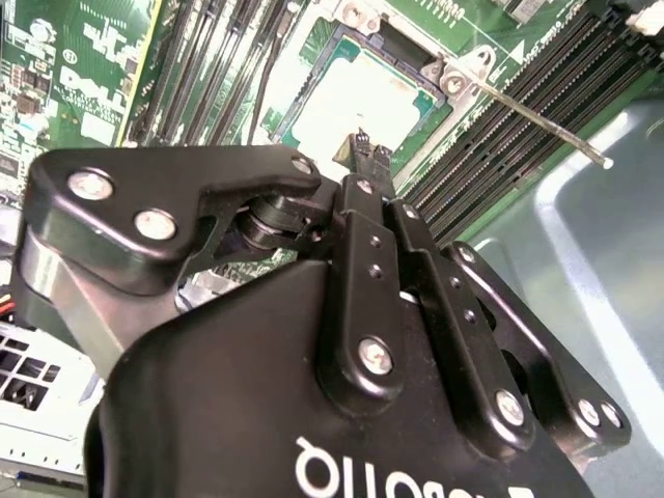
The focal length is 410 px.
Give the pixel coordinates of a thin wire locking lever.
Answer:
[529, 113]

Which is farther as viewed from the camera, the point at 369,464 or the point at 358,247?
the point at 358,247

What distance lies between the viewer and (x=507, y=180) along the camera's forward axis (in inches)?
7.48

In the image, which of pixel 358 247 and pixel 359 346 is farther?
pixel 358 247

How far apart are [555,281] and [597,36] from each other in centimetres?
9.2

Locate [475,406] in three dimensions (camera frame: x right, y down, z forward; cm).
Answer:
(2.6, 2.8, 7.2)

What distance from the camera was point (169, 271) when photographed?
0.072 metres

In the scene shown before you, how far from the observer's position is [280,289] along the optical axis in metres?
0.080

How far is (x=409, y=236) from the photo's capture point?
120mm

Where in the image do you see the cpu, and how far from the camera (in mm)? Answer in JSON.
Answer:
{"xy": [348, 99], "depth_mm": 165}

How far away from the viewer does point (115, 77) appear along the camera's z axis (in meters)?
0.167

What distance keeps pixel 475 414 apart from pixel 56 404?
0.799 ft

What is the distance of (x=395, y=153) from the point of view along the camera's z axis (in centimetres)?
18.4

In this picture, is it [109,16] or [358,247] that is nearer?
[358,247]

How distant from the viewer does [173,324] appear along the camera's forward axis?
6.4cm

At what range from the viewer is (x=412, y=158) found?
0.611 ft

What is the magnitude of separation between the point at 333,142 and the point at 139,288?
0.122 metres

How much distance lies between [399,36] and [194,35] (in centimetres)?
7.7

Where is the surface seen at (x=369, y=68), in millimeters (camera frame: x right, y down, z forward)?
(15, -68, 157)
